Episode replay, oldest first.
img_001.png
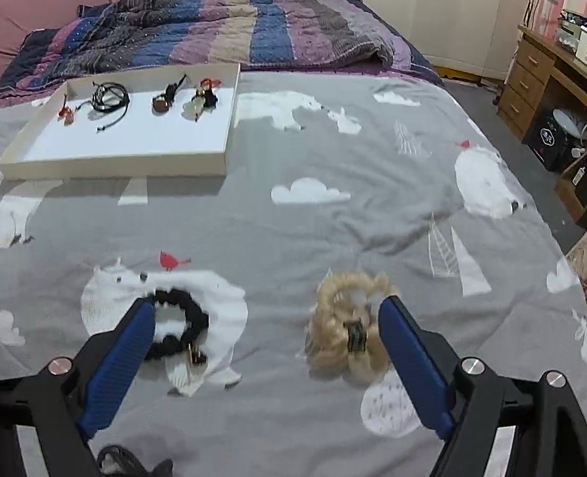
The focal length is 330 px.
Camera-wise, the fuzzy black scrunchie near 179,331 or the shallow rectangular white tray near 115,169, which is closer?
The closer one is the fuzzy black scrunchie.
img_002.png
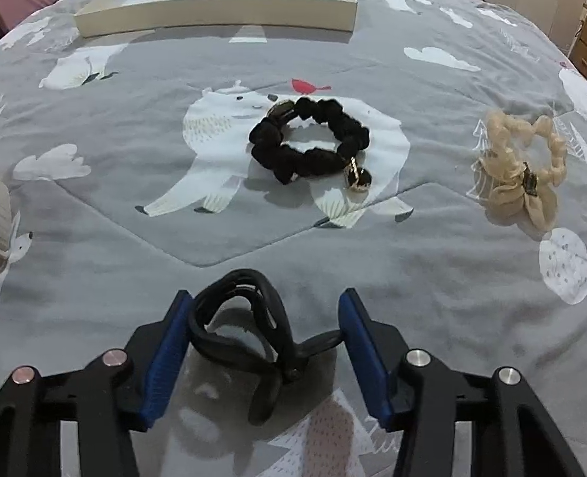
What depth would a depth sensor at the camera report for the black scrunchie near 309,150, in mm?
The black scrunchie near 309,150 sits about 174 millimetres away.
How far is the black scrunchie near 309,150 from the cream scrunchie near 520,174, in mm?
My estimate is 134 millimetres.
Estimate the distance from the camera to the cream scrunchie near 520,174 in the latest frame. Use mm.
Close to 165 millimetres.
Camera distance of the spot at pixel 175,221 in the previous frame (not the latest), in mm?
It's about 306 millimetres away.
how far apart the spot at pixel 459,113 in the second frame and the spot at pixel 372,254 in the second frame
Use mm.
About 150 millimetres.
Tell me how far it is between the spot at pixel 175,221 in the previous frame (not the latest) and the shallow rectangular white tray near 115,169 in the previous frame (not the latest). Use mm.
It's about 107 millimetres.
